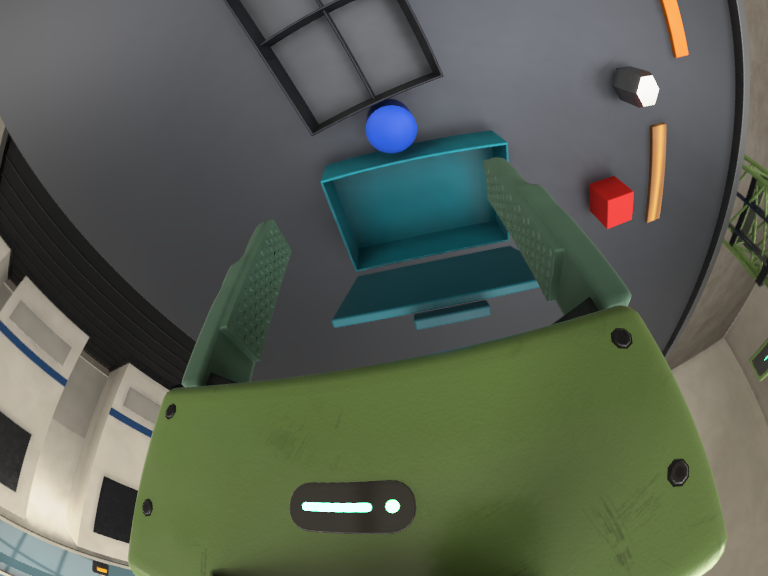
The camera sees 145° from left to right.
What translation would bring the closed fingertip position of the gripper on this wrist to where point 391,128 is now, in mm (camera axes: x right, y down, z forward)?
(9, -112, 119)

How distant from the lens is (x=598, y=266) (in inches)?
2.56

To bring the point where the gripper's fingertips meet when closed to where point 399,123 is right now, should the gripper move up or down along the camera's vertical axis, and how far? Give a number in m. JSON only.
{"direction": "up", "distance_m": 0.116}

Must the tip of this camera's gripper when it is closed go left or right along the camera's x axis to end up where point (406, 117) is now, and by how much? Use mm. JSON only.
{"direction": "right", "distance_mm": 23}

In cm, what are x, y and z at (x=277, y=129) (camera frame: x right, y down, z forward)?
(-12.1, -17.9, 29.6)

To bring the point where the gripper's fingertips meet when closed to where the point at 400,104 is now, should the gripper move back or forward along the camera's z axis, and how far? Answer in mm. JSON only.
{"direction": "forward", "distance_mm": 122}

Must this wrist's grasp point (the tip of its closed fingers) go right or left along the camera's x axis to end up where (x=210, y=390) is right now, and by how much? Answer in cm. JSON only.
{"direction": "left", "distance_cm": 3.7}

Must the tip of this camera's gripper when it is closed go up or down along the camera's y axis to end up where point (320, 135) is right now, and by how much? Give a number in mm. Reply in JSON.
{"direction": "up", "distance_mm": 132}

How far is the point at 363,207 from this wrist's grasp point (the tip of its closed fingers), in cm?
23.9

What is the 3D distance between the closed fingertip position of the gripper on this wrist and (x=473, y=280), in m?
0.147

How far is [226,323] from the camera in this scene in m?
0.094

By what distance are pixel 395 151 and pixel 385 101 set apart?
0.185ft

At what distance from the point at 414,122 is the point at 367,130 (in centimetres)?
4.6

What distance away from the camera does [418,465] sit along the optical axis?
3.7 cm

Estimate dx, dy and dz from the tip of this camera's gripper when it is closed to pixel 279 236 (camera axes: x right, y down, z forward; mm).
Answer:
(-50, 13, 4)

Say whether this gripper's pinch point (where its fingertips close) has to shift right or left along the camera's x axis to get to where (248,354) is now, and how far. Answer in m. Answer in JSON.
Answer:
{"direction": "left", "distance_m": 0.048}

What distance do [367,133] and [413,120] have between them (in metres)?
0.046

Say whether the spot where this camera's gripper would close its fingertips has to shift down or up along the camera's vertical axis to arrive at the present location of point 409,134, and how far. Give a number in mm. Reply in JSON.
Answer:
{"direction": "up", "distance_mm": 108}

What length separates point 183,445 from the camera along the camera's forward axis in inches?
1.89

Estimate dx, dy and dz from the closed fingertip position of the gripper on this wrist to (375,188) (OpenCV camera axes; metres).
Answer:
(-0.008, -0.081, 0.212)
